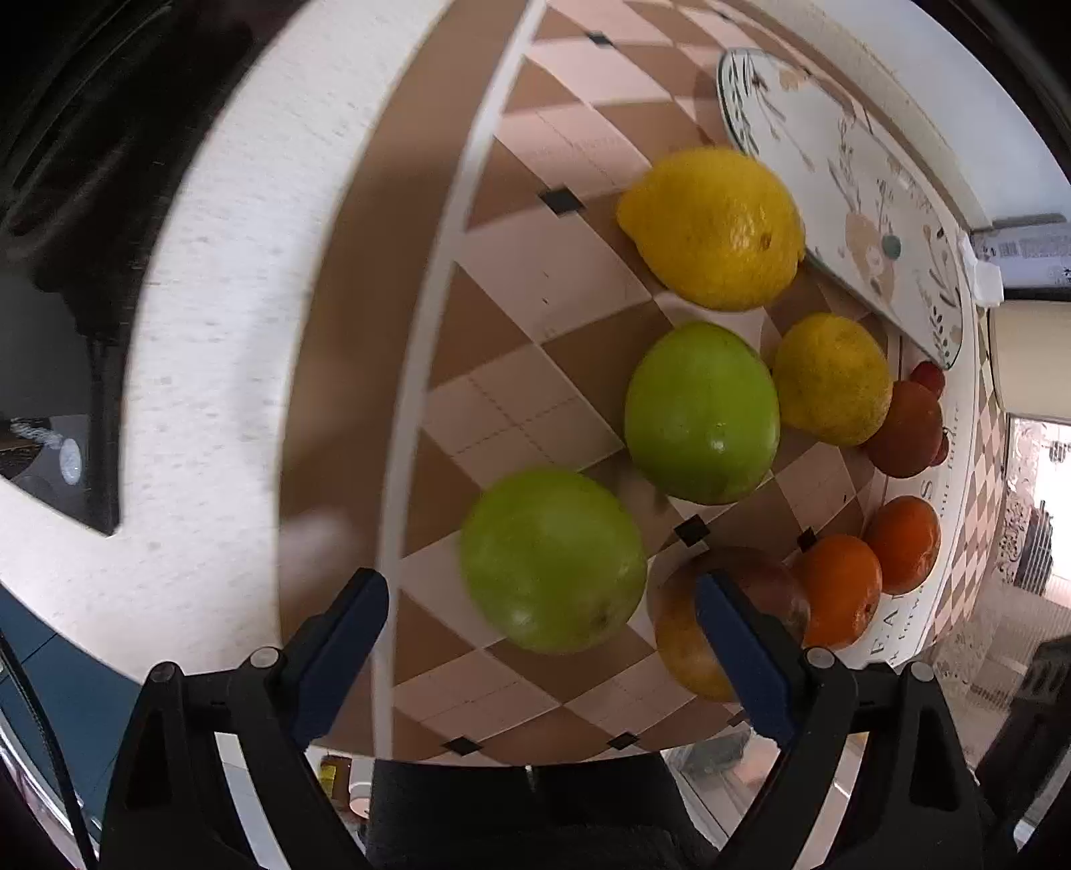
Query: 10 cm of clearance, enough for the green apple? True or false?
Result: true
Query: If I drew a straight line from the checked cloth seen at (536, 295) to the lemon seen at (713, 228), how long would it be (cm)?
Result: 7.5 cm
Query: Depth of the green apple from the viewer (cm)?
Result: 12.5 cm
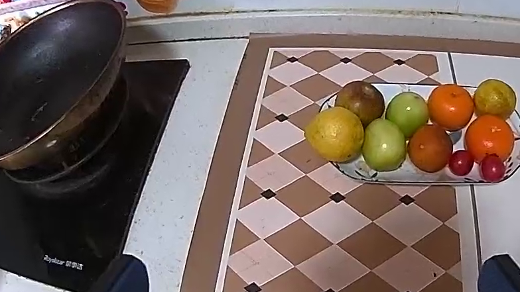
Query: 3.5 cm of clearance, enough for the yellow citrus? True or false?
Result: false
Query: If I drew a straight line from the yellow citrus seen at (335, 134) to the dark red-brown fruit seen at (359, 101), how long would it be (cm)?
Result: 6.8 cm
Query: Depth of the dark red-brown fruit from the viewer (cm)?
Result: 48.8 cm
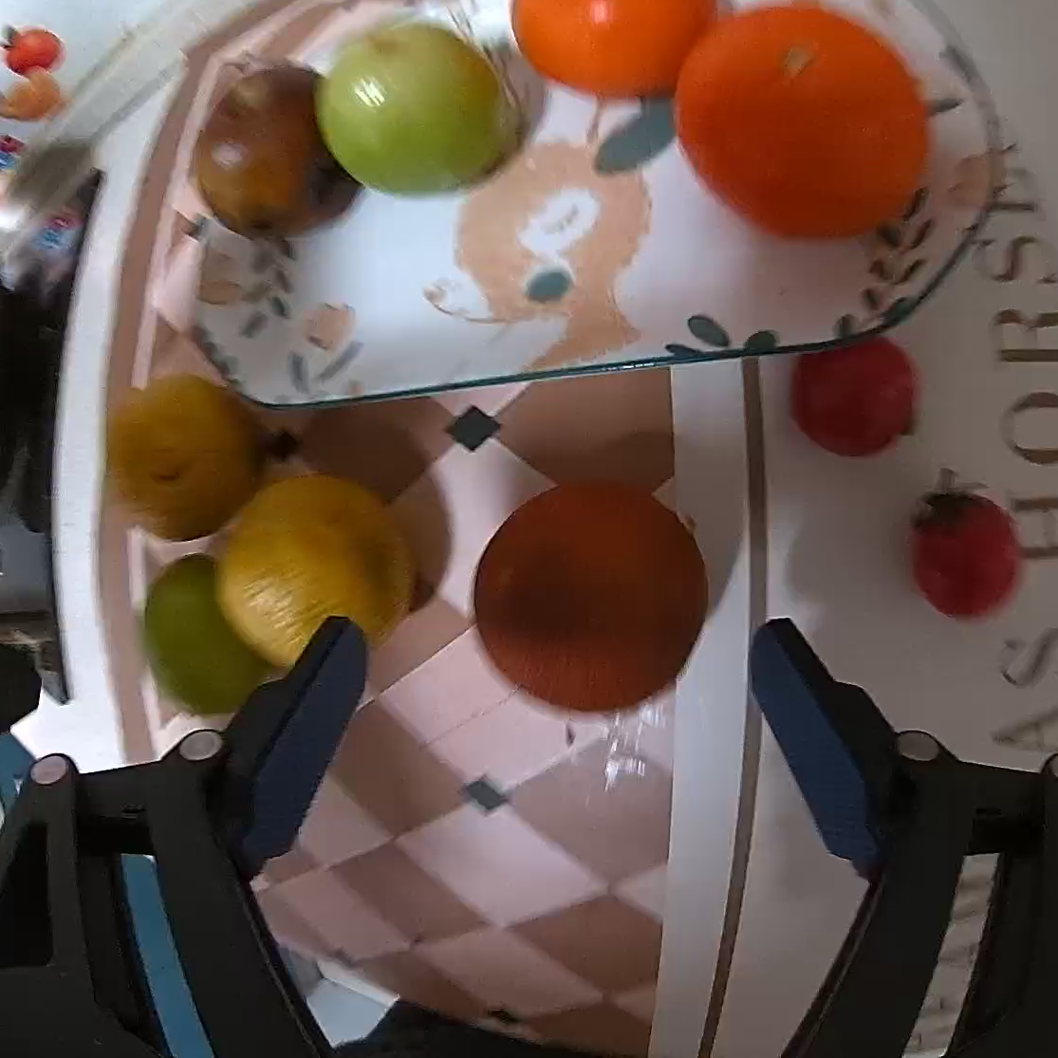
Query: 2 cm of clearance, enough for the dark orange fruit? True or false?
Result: false
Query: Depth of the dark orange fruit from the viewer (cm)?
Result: 11.2 cm
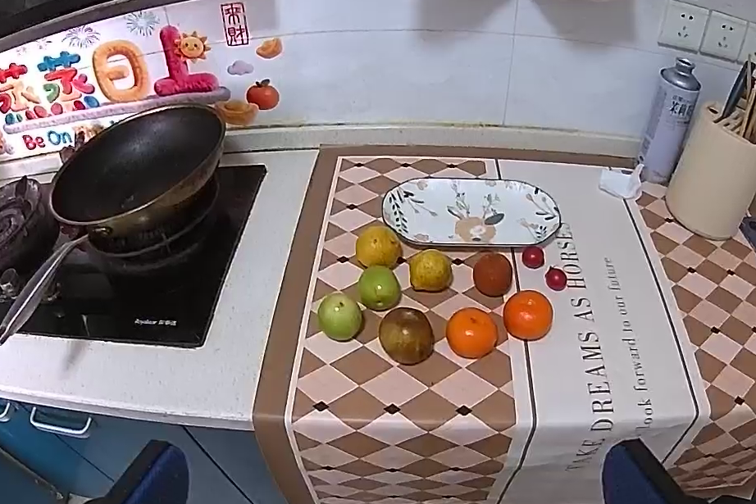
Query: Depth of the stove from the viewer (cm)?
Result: 71.5 cm
